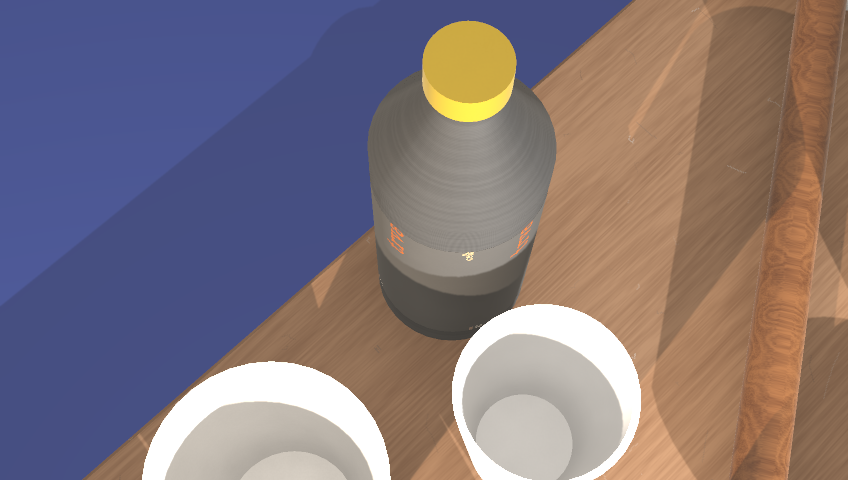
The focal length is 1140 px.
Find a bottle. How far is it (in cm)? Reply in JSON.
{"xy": [458, 183], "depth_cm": 39.5}
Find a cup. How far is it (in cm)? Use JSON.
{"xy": [545, 396], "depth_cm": 52.3}
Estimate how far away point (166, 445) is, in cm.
42.9
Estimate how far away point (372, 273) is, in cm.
55.2
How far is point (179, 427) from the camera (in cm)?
43.3
